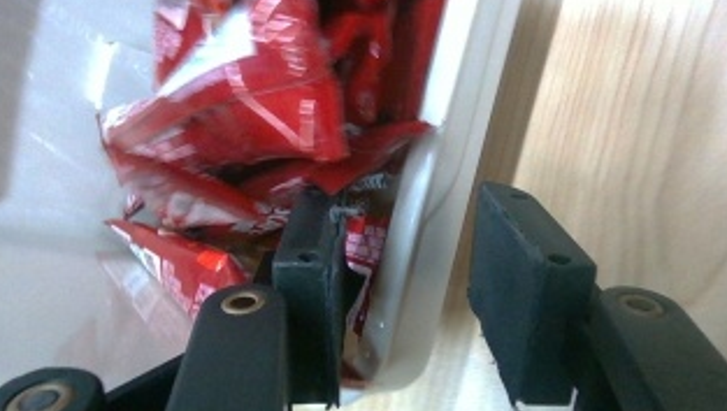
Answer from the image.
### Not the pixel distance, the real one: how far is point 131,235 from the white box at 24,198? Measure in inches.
1.6 inches

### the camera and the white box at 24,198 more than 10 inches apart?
no

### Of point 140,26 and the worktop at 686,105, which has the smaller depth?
the worktop at 686,105

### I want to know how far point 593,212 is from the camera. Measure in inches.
5.1 inches

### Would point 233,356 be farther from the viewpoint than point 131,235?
no

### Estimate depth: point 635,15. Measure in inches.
5.1 inches

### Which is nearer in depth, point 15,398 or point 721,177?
point 15,398

